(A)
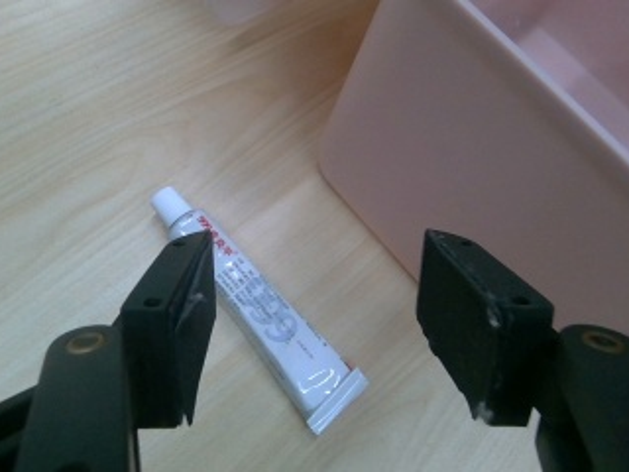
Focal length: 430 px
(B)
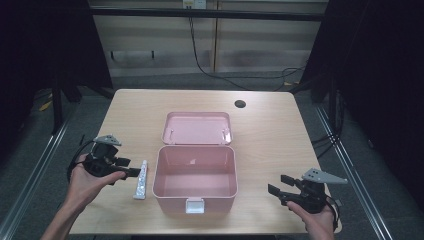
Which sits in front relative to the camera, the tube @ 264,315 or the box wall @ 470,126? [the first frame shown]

Comparing how far the tube @ 264,315 and the box wall @ 470,126 are from the camera, the nearer is the box wall.

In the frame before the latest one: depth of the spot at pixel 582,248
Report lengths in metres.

The z-distance from the camera to the spot at pixel 582,248 is 0.134 meters.

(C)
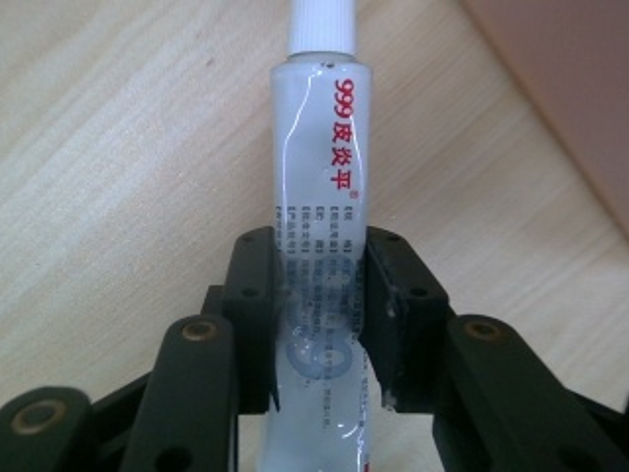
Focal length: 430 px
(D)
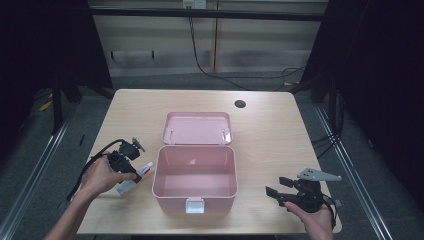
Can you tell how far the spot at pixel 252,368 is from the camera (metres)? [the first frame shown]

The camera sees the spot at pixel 252,368 at a depth of 0.192 meters.

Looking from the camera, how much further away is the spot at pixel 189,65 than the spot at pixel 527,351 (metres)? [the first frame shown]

The camera's distance to the spot at pixel 189,65 is greater than its distance to the spot at pixel 527,351 by 0.157 meters.

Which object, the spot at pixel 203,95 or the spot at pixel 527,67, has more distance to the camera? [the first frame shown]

Between the spot at pixel 203,95 and the spot at pixel 527,67, the greater distance from the camera belongs to the spot at pixel 203,95.

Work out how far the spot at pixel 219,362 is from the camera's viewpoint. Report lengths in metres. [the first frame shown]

In camera coordinates, the spot at pixel 219,362 has a depth of 0.189 meters.

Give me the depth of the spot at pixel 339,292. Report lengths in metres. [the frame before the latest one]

As far as I can tell, the spot at pixel 339,292 is 0.097 meters from the camera.

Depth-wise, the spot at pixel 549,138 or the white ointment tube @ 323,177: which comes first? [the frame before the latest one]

When the spot at pixel 549,138 and the white ointment tube @ 323,177 are compared by distance to the camera, the closer is the white ointment tube @ 323,177.

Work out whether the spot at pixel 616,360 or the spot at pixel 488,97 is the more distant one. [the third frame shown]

Between the spot at pixel 616,360 and the spot at pixel 488,97, the object deeper in the scene is the spot at pixel 616,360.

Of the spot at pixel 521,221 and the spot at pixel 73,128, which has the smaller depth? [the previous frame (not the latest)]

Of the spot at pixel 521,221 and the spot at pixel 73,128, the one in front from the camera's view is the spot at pixel 73,128.

